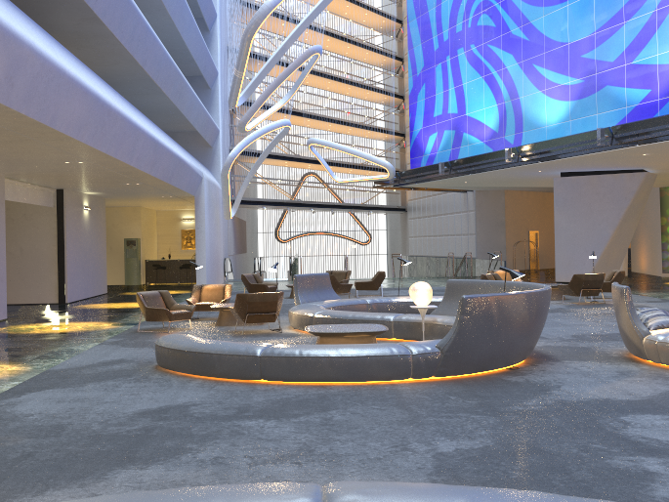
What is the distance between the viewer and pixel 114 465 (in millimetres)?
6376

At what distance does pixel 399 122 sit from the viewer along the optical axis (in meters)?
59.3

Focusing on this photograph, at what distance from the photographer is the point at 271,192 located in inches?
1822

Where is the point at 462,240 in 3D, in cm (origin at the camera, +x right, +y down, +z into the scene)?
(696, -57, 4784)

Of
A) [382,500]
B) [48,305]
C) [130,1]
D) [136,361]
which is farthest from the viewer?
[48,305]

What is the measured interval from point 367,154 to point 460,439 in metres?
31.0

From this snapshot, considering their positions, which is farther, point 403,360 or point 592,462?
point 403,360

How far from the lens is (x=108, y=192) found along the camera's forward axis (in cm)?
2800

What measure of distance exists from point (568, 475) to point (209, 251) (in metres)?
27.0

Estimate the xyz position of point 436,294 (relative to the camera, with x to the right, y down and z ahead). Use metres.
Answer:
(3.09, 1.33, 26.81)

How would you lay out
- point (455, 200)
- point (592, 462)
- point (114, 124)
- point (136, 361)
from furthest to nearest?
point (455, 200) → point (114, 124) → point (136, 361) → point (592, 462)

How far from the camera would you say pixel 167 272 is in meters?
37.9

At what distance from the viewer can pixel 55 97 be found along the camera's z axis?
12.3 m

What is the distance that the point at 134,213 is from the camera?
37876mm

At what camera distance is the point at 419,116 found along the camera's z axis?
3987 centimetres

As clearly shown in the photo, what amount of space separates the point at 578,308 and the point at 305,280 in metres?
6.74

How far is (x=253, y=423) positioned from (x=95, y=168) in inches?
510

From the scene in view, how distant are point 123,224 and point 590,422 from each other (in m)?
32.4

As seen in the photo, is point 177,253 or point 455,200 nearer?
point 177,253

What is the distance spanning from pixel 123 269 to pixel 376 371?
29.6m

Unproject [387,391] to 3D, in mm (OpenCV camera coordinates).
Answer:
(568, 1524, 9503)

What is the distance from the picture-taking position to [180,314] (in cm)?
1640

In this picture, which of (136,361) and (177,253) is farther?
(177,253)
